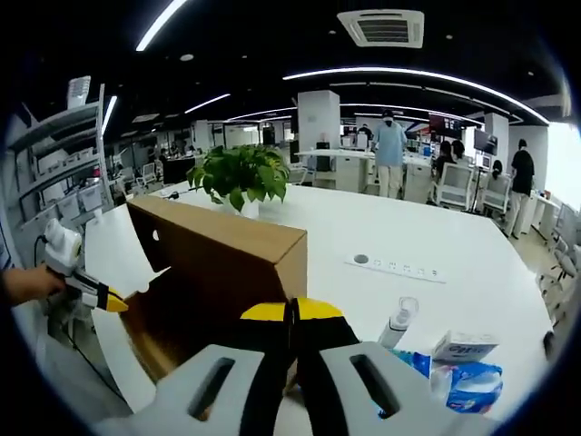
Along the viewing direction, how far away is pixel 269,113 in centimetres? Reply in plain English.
557.8 cm or so.
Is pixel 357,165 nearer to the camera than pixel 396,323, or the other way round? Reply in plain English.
Going with pixel 396,323.
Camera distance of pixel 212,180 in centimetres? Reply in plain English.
Roughly 58.5 cm from the viewpoint.
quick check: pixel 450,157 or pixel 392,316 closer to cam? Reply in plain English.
Closer: pixel 392,316
